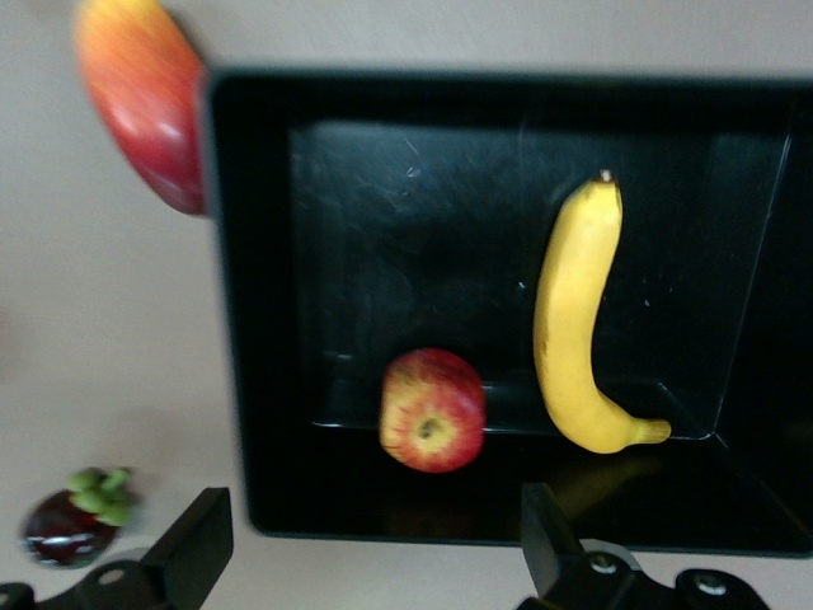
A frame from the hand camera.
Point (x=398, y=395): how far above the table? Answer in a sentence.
Its height is 5.9 cm.

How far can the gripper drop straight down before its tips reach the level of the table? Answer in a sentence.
The tips are 18.3 cm up.

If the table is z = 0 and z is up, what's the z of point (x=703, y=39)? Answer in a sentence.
Its height is 0.0 cm.

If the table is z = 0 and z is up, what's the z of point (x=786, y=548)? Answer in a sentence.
It's 9.8 cm up.

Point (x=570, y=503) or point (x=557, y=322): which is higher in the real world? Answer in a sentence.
Point (x=570, y=503) is higher.

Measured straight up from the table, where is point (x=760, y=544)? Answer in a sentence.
Its height is 9.7 cm.

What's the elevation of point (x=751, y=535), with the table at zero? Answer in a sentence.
It's 9.1 cm up.

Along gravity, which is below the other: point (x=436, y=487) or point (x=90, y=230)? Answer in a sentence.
Point (x=90, y=230) is lower.

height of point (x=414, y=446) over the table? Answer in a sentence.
Its height is 6.8 cm.

